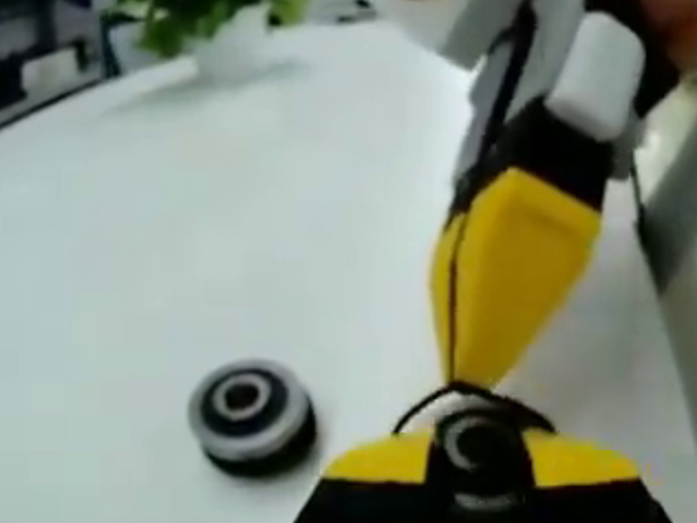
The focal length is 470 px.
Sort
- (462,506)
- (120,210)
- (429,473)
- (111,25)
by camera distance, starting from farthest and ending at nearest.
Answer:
(111,25) > (120,210) > (462,506) > (429,473)

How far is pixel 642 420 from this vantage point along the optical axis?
0.443ft

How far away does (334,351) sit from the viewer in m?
0.193

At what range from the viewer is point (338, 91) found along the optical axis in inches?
23.73

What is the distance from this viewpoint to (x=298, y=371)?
0.612 ft

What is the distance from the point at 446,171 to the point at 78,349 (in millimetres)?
272

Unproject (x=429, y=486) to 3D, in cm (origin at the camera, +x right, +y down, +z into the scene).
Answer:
(1.3, 4.5, 8.4)

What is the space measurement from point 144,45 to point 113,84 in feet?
1.341

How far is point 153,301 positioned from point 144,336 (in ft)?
0.094

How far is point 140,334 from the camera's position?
21.7cm

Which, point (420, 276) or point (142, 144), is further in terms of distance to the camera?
point (142, 144)

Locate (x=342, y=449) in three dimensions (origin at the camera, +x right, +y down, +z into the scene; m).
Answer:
(-0.004, 0.064, 0.152)

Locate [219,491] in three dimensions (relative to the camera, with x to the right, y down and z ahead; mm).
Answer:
(-47, 77, 142)

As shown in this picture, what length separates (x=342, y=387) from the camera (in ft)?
0.577

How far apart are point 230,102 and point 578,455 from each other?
634 mm

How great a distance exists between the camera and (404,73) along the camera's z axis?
0.667 metres

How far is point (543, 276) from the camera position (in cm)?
9.9

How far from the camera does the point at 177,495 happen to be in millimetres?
141

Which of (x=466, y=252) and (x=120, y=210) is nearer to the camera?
(x=466, y=252)

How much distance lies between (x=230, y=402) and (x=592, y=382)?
0.130 m

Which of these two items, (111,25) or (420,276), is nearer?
(420,276)

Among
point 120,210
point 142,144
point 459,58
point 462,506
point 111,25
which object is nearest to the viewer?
point 462,506
